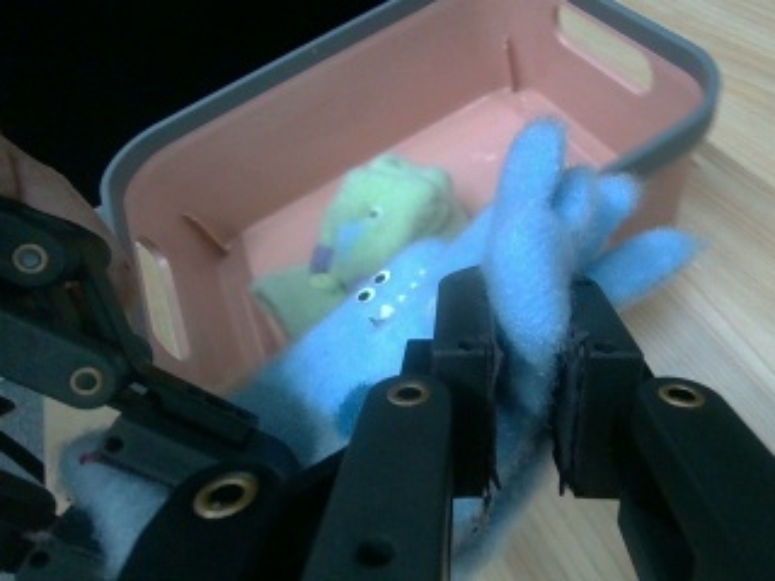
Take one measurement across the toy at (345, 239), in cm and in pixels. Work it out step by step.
Real span ~ 11.2 cm
Endpoints: (257, 297), (445, 175)
Span in pixels = sqrt((445 - 257)**2 + (297 - 175)**2) = 224 px
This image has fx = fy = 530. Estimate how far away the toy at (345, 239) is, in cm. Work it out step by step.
Depth = focal length * real span / span in pixels = 530 * 11.2 / 224 = 26.5 cm
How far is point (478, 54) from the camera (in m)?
0.35
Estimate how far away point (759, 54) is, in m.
0.34
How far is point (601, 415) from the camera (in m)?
0.08
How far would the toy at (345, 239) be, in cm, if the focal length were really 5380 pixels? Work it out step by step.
Depth = focal length * real span / span in pixels = 5380 * 11.2 / 224 = 269.0 cm
